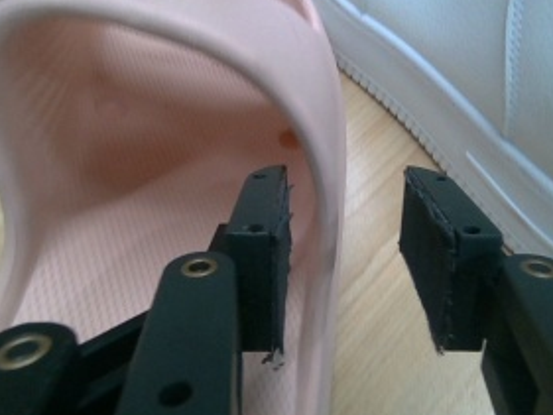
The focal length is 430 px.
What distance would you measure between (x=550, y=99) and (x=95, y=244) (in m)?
0.151

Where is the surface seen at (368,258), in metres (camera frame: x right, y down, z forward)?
(0.035, 0.019, 0.159)

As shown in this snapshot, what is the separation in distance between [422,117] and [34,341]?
0.532 feet

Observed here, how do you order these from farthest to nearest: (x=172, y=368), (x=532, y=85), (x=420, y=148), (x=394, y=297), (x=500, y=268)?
(x=420, y=148) → (x=394, y=297) → (x=532, y=85) → (x=500, y=268) → (x=172, y=368)

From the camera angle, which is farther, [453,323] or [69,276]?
[69,276]

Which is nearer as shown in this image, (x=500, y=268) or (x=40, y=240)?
(x=500, y=268)

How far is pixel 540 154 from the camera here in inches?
5.33

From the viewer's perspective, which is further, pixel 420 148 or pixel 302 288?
pixel 420 148

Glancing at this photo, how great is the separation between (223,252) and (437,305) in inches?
1.76

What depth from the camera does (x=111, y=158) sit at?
15.6 cm

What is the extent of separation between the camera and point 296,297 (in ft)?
0.466

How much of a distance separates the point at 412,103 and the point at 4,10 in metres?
0.146

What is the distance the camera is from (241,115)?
0.559ft

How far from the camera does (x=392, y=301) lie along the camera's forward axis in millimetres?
151

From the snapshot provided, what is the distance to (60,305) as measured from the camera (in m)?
0.129

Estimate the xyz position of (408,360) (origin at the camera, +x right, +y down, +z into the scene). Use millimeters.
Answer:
(45, 52, 141)

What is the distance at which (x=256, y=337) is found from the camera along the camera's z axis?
82 millimetres

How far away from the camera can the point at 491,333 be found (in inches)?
3.01

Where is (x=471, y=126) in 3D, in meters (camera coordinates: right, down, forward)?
(0.074, -0.031, 0.156)

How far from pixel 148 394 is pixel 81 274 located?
0.097 metres

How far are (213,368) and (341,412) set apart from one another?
0.308 ft

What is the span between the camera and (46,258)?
146 millimetres

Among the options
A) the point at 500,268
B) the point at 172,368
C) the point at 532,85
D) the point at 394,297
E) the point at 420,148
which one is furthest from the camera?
the point at 420,148
